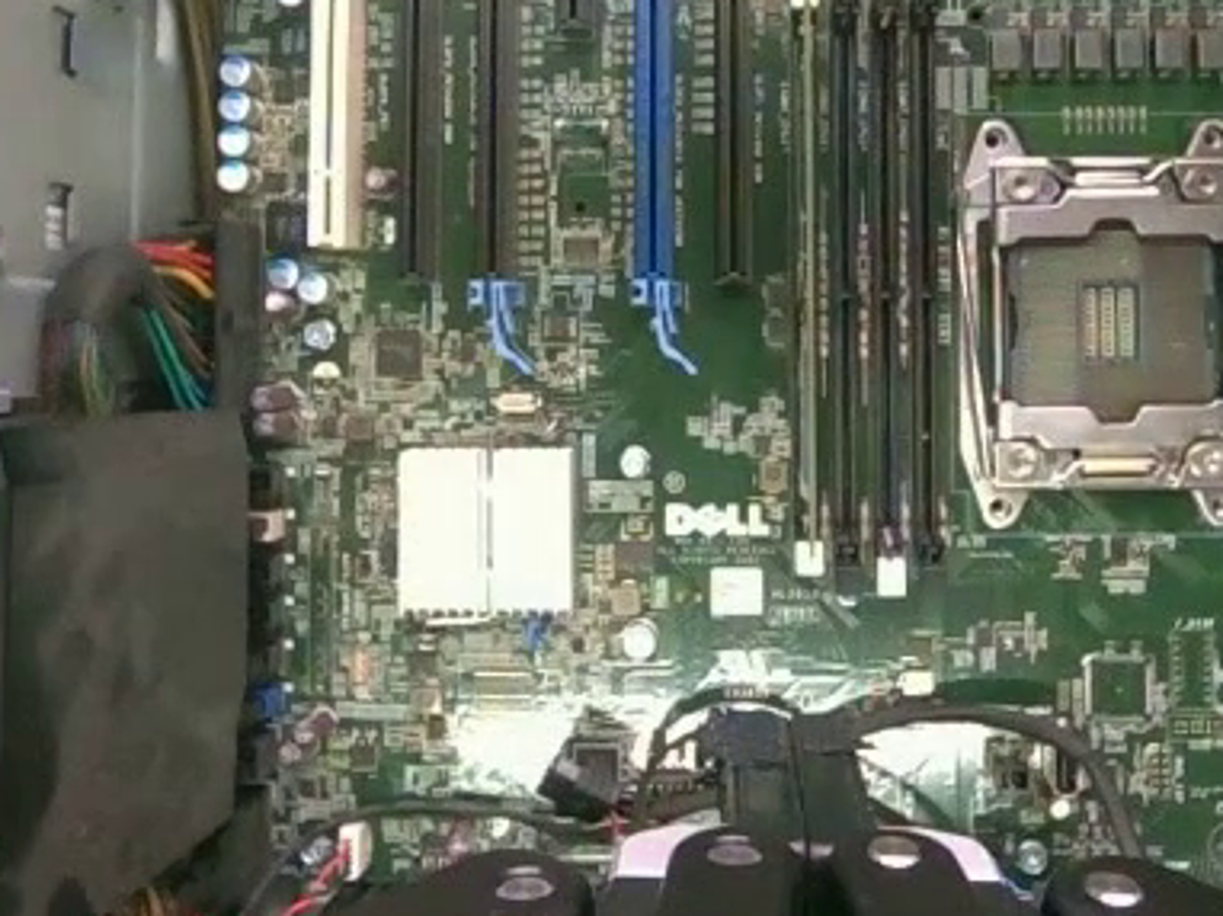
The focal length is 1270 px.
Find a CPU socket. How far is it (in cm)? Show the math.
Location: (1115, 366)
Edge pixels: (1118, 158), (1118, 488)
Apparent size = 488 - 158 = 330 px
Actual size ~ 8.3 cm
Depth = focal length * actual size / apparent size = 1270 * 8.3 / 330 = 31.9 cm
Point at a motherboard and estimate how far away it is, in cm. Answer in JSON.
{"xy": [866, 225], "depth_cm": 32.4}
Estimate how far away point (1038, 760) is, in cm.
31.5
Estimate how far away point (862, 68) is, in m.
0.326
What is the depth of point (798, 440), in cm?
32.1
